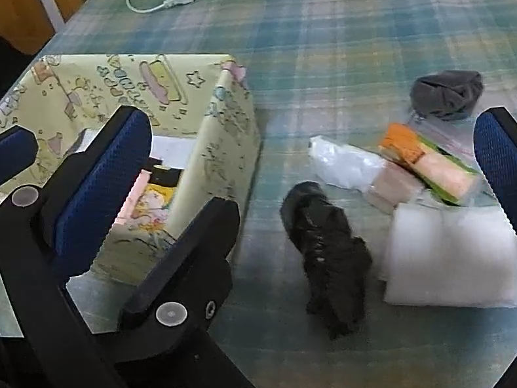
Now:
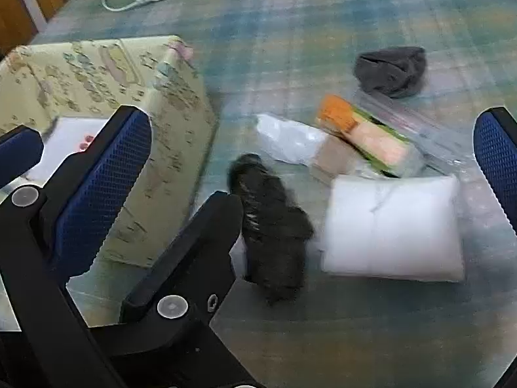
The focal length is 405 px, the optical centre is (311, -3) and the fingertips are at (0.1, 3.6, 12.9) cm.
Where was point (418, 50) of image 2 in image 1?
[475, 75]
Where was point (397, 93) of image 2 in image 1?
[449, 116]
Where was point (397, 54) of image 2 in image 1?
[456, 79]
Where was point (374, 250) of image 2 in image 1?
[435, 279]
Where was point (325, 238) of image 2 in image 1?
[388, 268]
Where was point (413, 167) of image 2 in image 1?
[473, 196]
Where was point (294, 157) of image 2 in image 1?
[348, 182]
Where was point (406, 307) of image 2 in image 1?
[466, 334]
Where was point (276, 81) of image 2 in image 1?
[322, 98]
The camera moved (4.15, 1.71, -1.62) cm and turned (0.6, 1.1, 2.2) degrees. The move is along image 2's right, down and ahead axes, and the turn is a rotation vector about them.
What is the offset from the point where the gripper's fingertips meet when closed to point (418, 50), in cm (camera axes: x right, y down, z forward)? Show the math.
Match in image 1: (475, 75)
Lens distortion: too large to triangulate
Estimated depth ~ 31.5 cm
Right of the camera ~ 8.6 cm
Down from the camera ~ 4.3 cm
Offset = (right, down, depth) - fingertips = (8.6, 4.3, 31.5) - (0.1, 3.6, 12.9) = (8.5, 0.7, 18.6) cm
Between the fingers? no
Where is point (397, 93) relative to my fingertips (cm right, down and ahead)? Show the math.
Match in image 1: (449, 116)
Lens distortion: too large to triangulate
Estimated depth ~ 33.7 cm
Right of the camera ~ 7.4 cm
Down from the camera ~ 8.3 cm
Offset = (right, down, depth) - fingertips = (7.4, 8.3, 33.7) - (0.1, 3.6, 12.9) = (7.3, 4.7, 20.8) cm
Between the fingers? no
